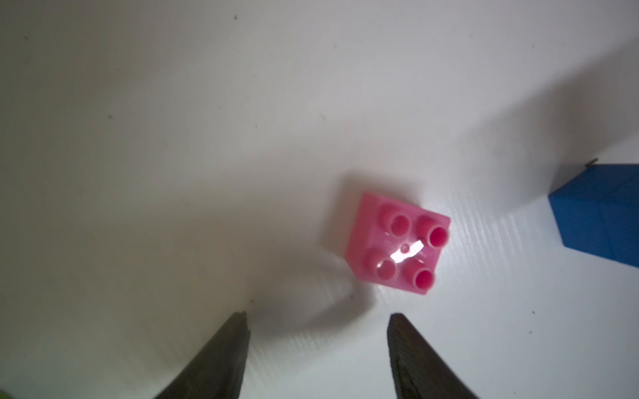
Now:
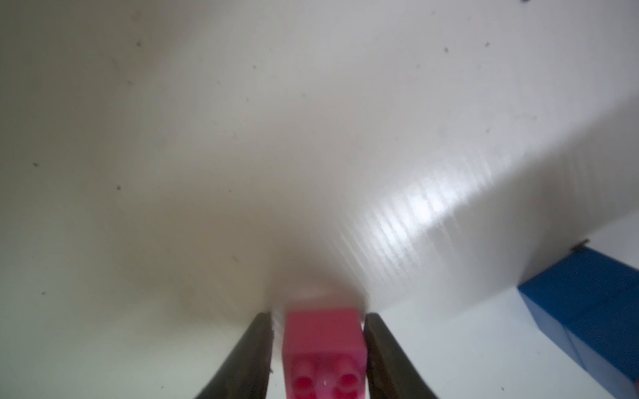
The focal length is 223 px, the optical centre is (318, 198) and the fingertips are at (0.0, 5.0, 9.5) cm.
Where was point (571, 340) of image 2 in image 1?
[604, 217]
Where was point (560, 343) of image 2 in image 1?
[586, 244]
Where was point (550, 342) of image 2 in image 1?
[575, 252]
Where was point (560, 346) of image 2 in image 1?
[585, 249]
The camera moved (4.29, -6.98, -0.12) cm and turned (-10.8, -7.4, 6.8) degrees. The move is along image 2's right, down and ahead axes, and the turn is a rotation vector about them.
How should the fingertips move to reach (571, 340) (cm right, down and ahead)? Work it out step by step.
In image 1: (604, 217)
Lens distortion: small
Corrected for the turn = (604, 217) rotated by (10.8, 7.4, -6.8) degrees = (700, 130)
Disparity in y = 130 − 340 = -210 px
Pixels from centre = 130 − 198 = -68 px
Depth = (focal length × move down − pixels from centre × move ahead) ÷ disparity = (223 × (-6.98) − (-68) × (-0.12)) ÷ (-210) = (-1556.54 − 8.16) ÷ (-210) = -1564.7 ÷ (-210) = 7.5 cm
Right of the camera ≈ 8.5 cm
Down from the camera ≈ 4.5 cm
From the fingertips = (right, down, depth) − fingertips = (8.5, 4.5, 7.5) − (0.0, 5.0, 9.5) = (8.5, -0.5, -2.0) cm
Is that point where the fingertips would close? no
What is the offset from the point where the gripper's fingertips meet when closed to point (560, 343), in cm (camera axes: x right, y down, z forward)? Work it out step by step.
In image 1: (586, 244)
Lens distortion: small
Corrected for the turn = (586, 244) rotated by (10.8, 7.4, -6.8) degrees = (669, 166)
Disparity in y = 166 − 343 = -177 px
Pixels from centre = 166 − 198 = -32 px
Depth = (focal length × move down − pixels from centre × move ahead) ÷ disparity = (223 × (-6.98) − (-32) × (-0.12)) ÷ (-177) = (-1556.54 − 3.84) ÷ (-177) = -1560.38 ÷ (-177) = 8.8 cm
Right of the camera ≈ 9.6 cm
Down from the camera ≈ 5.4 cm
From the fingertips = (right, down, depth) − fingertips = (9.6, 5.4, 8.8) − (0.0, 5.0, 9.5) = (9.6, 0.4, -0.7) cm
Is that point where the fingertips would close? no
